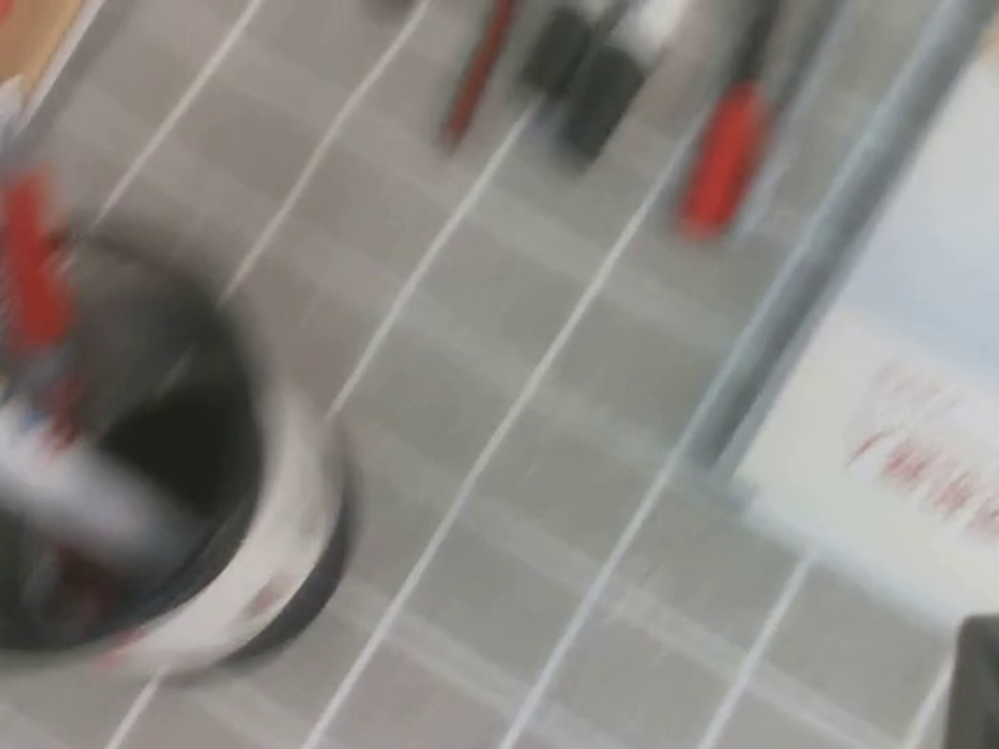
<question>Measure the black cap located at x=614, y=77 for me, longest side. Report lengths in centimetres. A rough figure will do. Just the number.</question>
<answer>4</answer>
